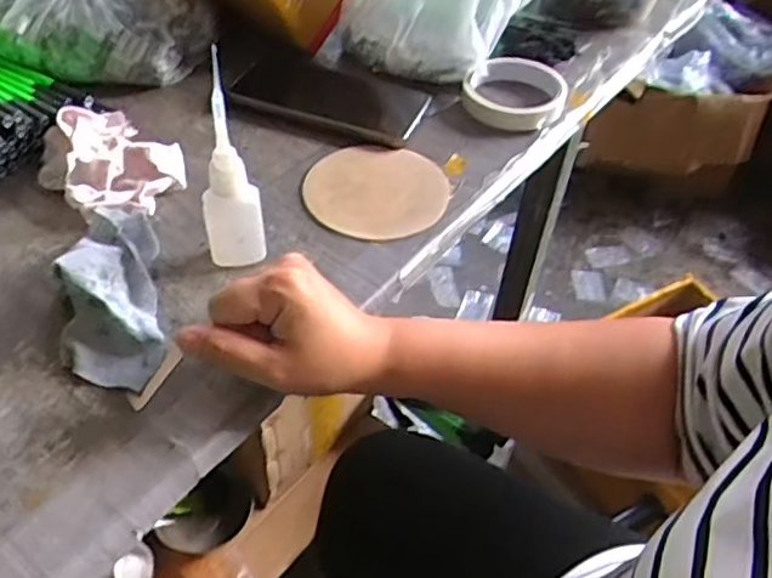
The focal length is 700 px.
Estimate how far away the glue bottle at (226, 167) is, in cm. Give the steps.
Edges: (212, 44), (243, 266)
Real span ≈ 13.7 cm
Span in pixels = sqrt((243 - 212)^2 + (266 - 44)^2) = 224 px
Distance = focal length * real span / span in pixels = 700 * 13.7 / 224 = 42.8 cm
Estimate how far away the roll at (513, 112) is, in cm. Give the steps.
Edges: (461, 94), (567, 94)
Real span ≈ 9.4 cm
Span in pixels = 567 - 461 = 106 px
Distance = focal length * real span / span in pixels = 700 * 9.4 / 106 = 62.1 cm
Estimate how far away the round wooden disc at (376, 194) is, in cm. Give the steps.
Edges: (301, 194), (451, 194)
Real span ≈ 11.4 cm
Span in pixels = 451 - 301 = 150 px
Distance = focal length * real span / span in pixels = 700 * 11.4 / 150 = 53.2 cm
